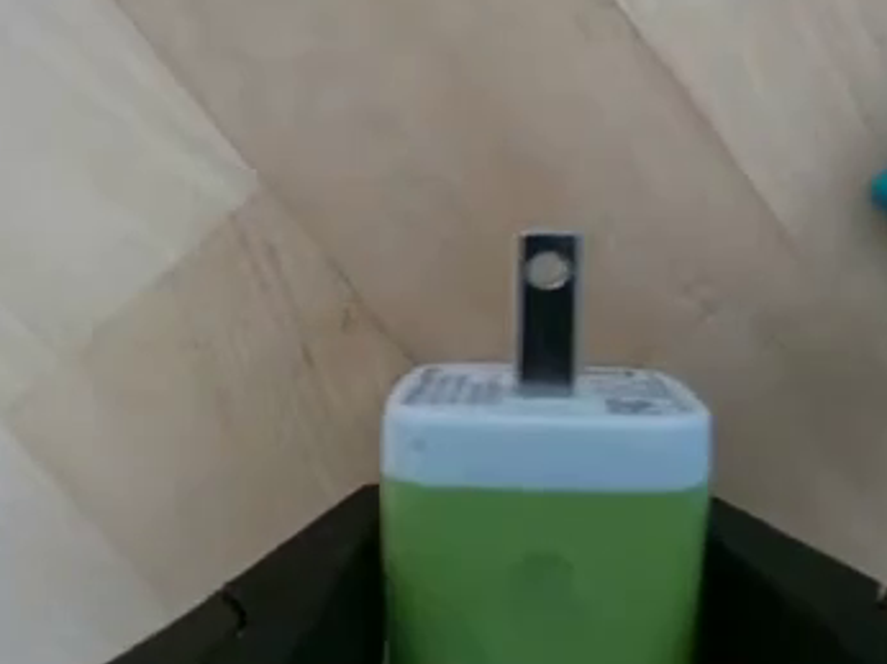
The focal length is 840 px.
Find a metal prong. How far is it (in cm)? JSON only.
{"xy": [549, 247], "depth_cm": 9.0}
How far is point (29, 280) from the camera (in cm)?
10.6
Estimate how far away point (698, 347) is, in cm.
10.5
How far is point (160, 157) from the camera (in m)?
0.103
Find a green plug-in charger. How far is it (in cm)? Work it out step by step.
Pixel: (544, 449)
Edge pixels: (383, 510), (706, 510)
Size in the image = 706 − 383 = 323 px
Real size ≈ 3.2 cm
Depth = focal length × real size / size in the image = 840 × 3.2 / 323 = 8.3 cm
